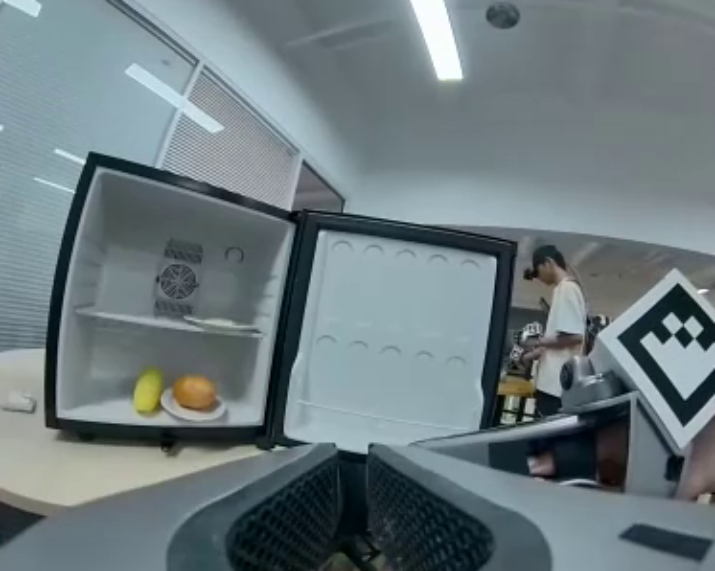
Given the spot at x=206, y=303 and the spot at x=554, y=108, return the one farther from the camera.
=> spot at x=554, y=108
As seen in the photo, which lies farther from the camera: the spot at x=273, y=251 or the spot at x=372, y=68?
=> spot at x=372, y=68
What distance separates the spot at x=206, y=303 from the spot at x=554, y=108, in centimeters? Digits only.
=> 323.7
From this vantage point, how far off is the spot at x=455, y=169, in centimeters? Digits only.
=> 261.1
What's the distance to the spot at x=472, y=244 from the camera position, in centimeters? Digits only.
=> 50.9
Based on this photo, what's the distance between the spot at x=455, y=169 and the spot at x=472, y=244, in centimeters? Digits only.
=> 245.4
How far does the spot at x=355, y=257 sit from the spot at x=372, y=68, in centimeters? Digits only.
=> 271.8
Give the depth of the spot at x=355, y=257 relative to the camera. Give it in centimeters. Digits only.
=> 52.4
